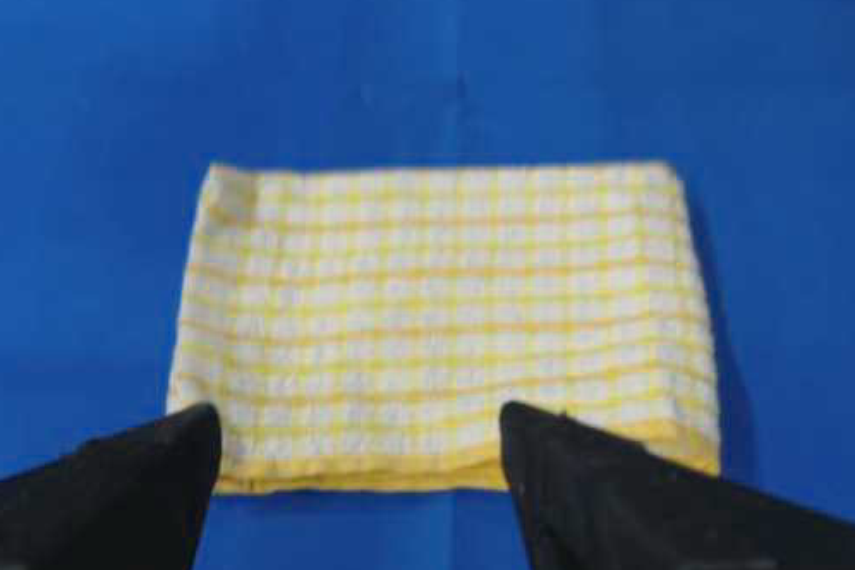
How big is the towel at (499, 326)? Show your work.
Actual span ≈ 18.0 cm
Endpoints: (177, 329), (707, 325)
Span in pixels = √((707 − 177)² + (329 − 325)²) = 530 px
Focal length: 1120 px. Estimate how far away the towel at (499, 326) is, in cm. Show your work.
Distance = focal length × actual span ÷ span in pixels = 1120 × 18.0 ÷ 530 = 38.0 cm
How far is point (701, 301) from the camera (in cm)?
37.6
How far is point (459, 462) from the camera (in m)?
0.351
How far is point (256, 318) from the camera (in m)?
0.398
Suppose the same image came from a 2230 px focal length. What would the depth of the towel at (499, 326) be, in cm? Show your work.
Distance = focal length × actual span ÷ span in pixels = 2230 × 18.0 ÷ 530 = 75.7 cm
